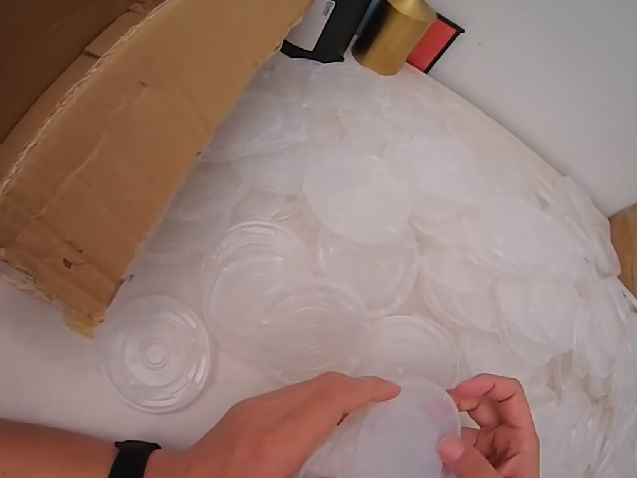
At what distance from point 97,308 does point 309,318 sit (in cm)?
15.1

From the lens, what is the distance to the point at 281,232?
292mm

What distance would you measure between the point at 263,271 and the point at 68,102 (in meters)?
0.188

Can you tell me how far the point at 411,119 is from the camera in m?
0.397

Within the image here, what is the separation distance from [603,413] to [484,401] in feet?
0.879

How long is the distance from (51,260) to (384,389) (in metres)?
0.181

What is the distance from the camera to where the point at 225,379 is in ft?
0.883

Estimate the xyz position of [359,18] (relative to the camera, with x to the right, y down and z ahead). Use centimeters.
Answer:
(4.5, -26.2, 40.2)

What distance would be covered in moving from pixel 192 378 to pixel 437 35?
0.487m

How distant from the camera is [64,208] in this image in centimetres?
14.3

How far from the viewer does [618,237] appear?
0.505m

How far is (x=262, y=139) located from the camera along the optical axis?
29.7cm

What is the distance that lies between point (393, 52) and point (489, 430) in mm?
425

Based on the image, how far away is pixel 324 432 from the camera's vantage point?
0.178 m

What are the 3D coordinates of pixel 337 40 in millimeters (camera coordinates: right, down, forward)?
(20, -237, 418)

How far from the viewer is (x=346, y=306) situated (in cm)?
27.5

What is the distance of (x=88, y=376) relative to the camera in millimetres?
236

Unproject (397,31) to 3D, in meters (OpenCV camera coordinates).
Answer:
(0.090, -0.249, 0.406)
